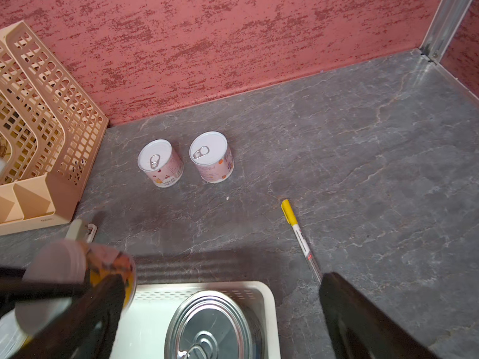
> how far is the hand from the white basket at pixel x=145, y=320 at the finger tips
Use a full sentence.
The gap between the jaw tips and the white basket at pixel x=145, y=320 is about 30.6 cm.
> Compute the lateral displacement of the white-lidded can at pixel x=160, y=162 from the center of the fingertips. Use a full sentence.
The arm's lateral step to align the jaws with the white-lidded can at pixel x=160, y=162 is 11.8 cm to the left.
> Are my finger tips less than 60 cm off from the yellow-capped pen at pixel x=286, y=208?
Yes
> Would the gripper still be short of the white-lidded can at pixel x=160, y=162 after advancing 14 cm in the direction it points?
Yes
